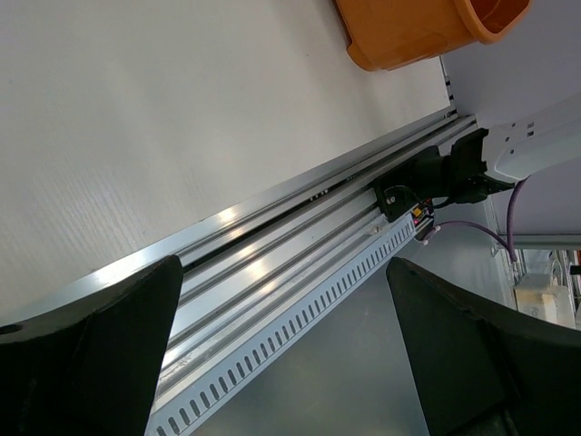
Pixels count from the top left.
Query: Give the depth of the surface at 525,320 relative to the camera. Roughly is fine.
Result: 3 in
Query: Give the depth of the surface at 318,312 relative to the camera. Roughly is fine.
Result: 17 in
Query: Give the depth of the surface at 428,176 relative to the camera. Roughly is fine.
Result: 21 in
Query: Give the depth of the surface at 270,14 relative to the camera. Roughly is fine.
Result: 16 in
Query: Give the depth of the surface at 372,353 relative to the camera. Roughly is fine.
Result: 20 in
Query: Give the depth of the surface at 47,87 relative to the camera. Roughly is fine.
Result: 10 in
